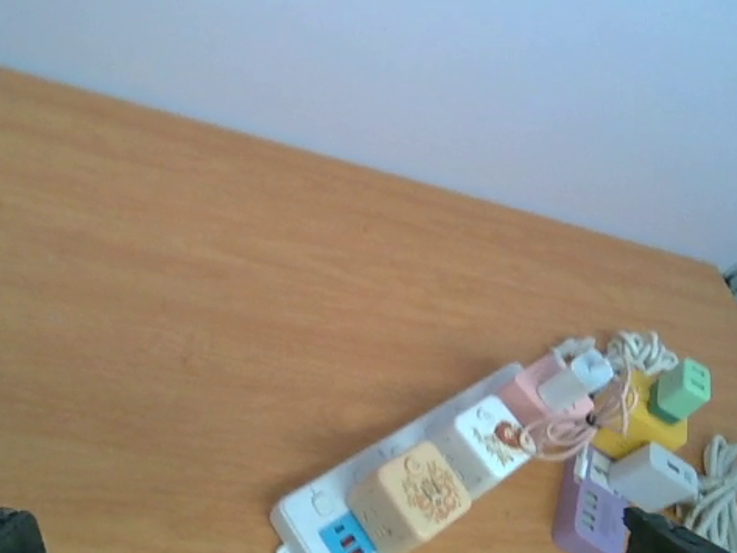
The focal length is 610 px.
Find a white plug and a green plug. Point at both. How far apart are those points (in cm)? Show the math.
White plug: at (650, 477), depth ≈ 52.0 cm
Green plug: at (681, 388), depth ≈ 50.5 cm
Gap across the image ≈ 8.0 cm
Depth gap = 52.0 - 50.5 = 1.5 cm
Straight-line distance = √(gap across the image² + depth gap²) = √(8.0² + 1.5²) = 8.1 cm
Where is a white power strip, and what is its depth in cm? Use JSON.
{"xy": [315, 508], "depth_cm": 43.6}
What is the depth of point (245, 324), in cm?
55.0
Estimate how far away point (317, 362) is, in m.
0.554
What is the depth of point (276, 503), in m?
0.441
